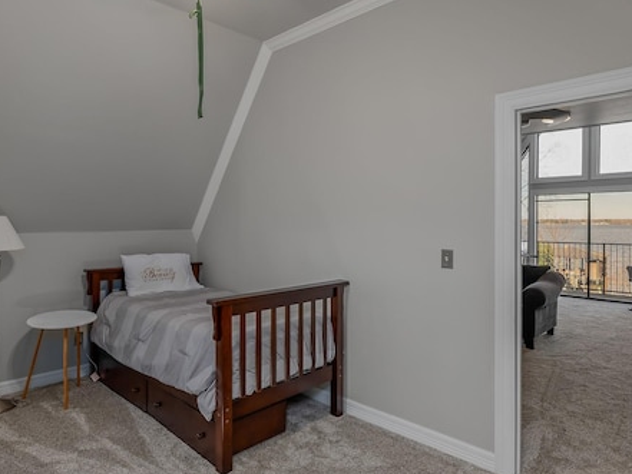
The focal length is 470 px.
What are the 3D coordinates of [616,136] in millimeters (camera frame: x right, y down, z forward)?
(4747, -1597, 7656)

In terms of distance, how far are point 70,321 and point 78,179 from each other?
1.04 metres

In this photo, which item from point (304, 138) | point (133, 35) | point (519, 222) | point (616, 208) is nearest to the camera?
point (519, 222)

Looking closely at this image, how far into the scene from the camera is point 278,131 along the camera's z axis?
3522 mm

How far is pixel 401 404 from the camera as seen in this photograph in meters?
2.84

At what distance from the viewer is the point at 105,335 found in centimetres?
340

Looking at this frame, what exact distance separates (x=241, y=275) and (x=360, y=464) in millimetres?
1895

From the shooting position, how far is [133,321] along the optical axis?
3.13m

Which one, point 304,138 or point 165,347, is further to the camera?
point 304,138

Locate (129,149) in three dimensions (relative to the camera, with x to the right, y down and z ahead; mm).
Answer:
(-1415, -662, 3445)

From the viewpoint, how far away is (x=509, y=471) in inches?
95.0

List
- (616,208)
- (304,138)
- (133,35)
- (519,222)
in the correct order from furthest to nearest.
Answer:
(616,208) > (304,138) > (133,35) > (519,222)

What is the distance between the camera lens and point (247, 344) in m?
2.57

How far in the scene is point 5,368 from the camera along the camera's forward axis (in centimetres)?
337

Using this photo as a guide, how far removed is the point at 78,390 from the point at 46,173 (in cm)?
162

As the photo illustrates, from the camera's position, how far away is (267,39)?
3417mm

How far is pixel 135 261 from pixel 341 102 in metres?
2.11

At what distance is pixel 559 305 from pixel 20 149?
7.20 meters

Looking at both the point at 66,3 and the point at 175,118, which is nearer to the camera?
the point at 66,3

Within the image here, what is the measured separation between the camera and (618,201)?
7726mm

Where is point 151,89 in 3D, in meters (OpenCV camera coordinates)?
(-1.16, -1.03, 3.18)

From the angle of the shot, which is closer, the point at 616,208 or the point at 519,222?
the point at 519,222

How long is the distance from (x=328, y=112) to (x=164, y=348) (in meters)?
1.85
